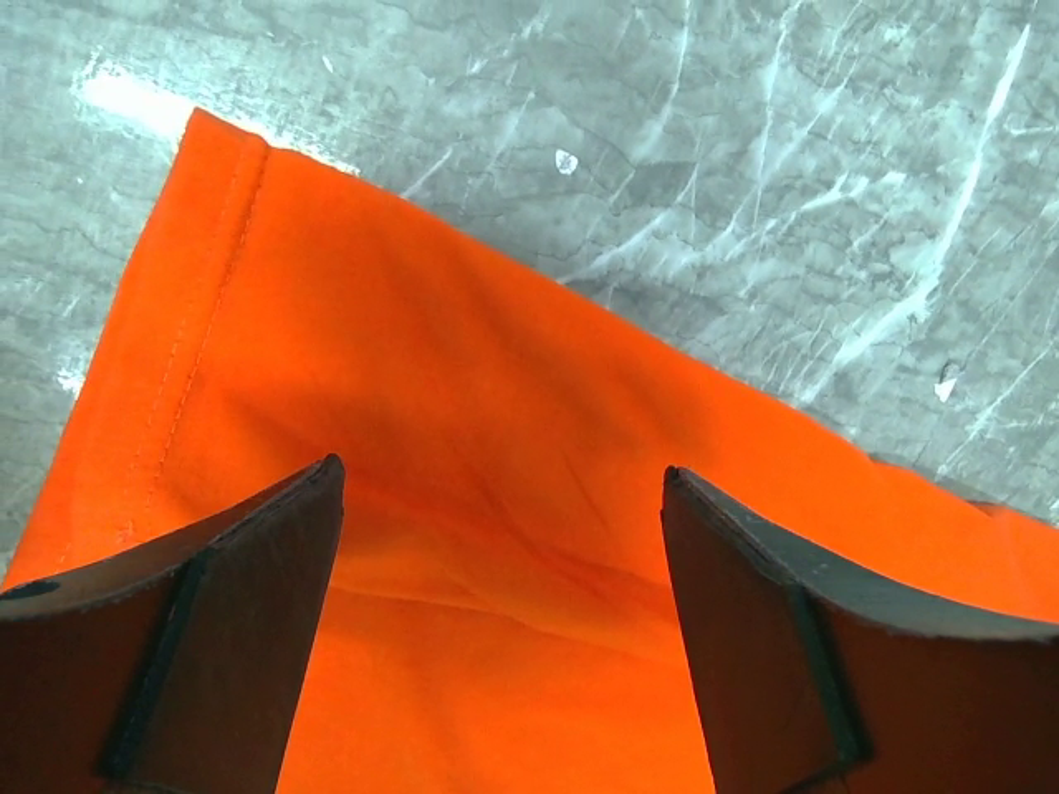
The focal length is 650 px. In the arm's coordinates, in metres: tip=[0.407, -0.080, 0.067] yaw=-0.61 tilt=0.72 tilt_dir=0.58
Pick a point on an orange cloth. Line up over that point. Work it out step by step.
Orange cloth: pixel (300, 318)
Going straight down, the gripper lands at: (459, 426)
Gap right in the picture ≈ -0.043 m
Gap up in the picture ≈ 0.033 m
Picture right, in the arm's axes = (cos(yaw), sin(yaw)) = (cos(-0.61), sin(-0.61)) = (0.820, -0.573)
Picture up, in the arm's axes = (-sin(yaw), cos(yaw)) = (0.573, 0.820)
Move = gap right * picture right + gap up * picture up = -0.043 * (0.820, -0.573) + 0.033 * (0.573, 0.820) = (-0.016, 0.052) m
Target = tip + move = (0.407, -0.080) + (-0.016, 0.052) = (0.391, -0.028) m
Length of the move = sqrt((-0.016)^2 + 0.052^2) = 0.054 m
Lined up before moving (within 0.02 m)? 0.054 >= 0.02, so no
